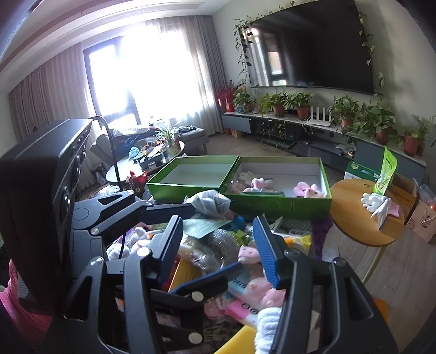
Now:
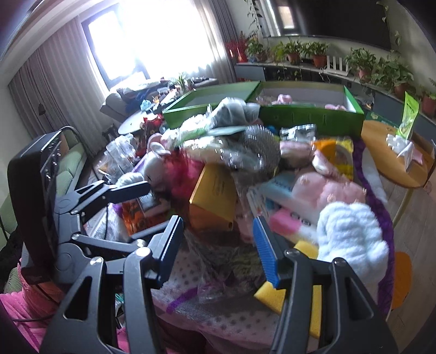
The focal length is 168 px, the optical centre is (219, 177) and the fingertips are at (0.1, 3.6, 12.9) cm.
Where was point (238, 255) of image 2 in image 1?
[203, 328]
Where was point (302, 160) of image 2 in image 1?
[256, 264]
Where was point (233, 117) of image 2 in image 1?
[206, 210]
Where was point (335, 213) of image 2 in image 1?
[266, 318]
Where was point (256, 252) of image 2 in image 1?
[218, 326]
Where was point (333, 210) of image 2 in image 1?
[265, 314]
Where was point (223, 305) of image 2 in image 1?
out of view
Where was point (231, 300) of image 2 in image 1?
out of view
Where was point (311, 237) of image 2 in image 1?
[255, 322]
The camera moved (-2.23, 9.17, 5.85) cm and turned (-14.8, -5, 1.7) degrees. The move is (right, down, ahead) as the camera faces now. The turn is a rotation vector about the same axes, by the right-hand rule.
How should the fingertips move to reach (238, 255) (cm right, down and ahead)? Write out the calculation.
Same point in image 1: (203, 328)
Lens distortion: too large to triangulate
Depth ≈ 17.8 cm
Right of the camera ≈ 2.2 cm
Down from the camera ≈ 9.0 cm
From the fingertips = (right, down, depth) - fingertips = (2.2, 9.0, 17.8) - (0.1, 3.6, 12.9) = (2.1, 5.4, 4.9) cm
Would the fingertips close on that exact spot? no
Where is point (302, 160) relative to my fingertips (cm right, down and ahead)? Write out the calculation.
Same point in image 1: (256, 264)
Lens distortion: too large to triangulate
Depth ≈ 19.1 cm
Right of the camera ≈ 10.4 cm
Down from the camera ≈ -2.1 cm
From the fingertips = (right, down, depth) - fingertips = (10.4, -2.1, 19.1) - (0.1, 3.6, 12.9) = (10.3, -5.7, 6.2) cm
Would the fingertips close on that exact spot? no
